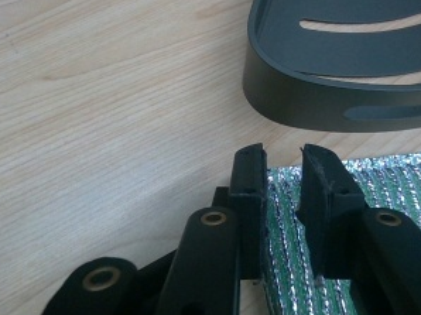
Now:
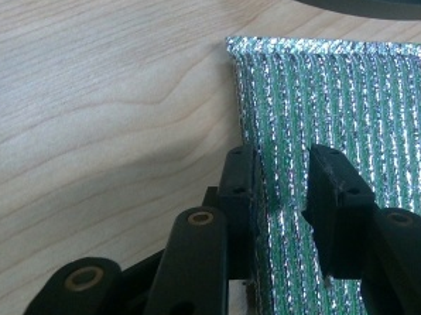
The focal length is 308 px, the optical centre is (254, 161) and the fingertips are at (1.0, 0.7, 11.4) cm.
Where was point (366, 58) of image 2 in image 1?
[374, 174]
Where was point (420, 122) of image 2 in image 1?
out of view
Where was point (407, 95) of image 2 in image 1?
out of view
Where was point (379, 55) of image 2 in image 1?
[387, 169]
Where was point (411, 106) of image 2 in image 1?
out of view
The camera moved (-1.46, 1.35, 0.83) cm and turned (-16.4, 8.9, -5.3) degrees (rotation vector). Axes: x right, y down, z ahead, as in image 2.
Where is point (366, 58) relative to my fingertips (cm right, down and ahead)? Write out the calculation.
Match in image 1: (374, 174)
Lens distortion: small
With the camera's turn undone = (374, 174) rotated by (16.4, -8.9, 5.3) degrees = (326, 95)
Shift in x = 326 - 366 = -40 px
Pixels from centre = 326 - 254 = 72 px
Depth = (focal length * move right - pixels from centre * move ahead) / shift = (308 * (-1.46) - 72 * 0.83) / (-40) = (-449.68 - 59.76) / (-40) = -509.44 / (-40) = 12.7 cm
Right of the camera = (x - centre x) * depth / focal length = (366 - 254) * 12.7 / 308 = 4.6 cm
Down from the camera = (y - centre y) * depth / focal length = (58 - 161) * 12.7 / 308 = -4.2 cm
From the fingertips = (right, down, depth) - fingertips = (4.6, -4.2, 12.7) - (1.0, 0.7, 11.4) = (3.6, -4.9, 1.3) cm
If I closed now, would that point be between the fingertips? no
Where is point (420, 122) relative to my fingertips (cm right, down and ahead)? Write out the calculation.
Match in image 1: out of view, so can't triangulate
Estimated depth: about 13.4 cm
Right of the camera = (x - centre x) * depth / focal length = (420 - 254) * 13.4 / 308 = 7.2 cm
Down from the camera = (y - centre y) * depth / focal length = (122 - 161) * 13.4 / 308 = -1.7 cm
From the fingertips = (right, down, depth) - fingertips = (7.2, -1.7, 13.4) - (1.0, 0.7, 11.4) = (6.2, -2.4, 2.0) cm
If I closed now, would that point be between the fingertips? no
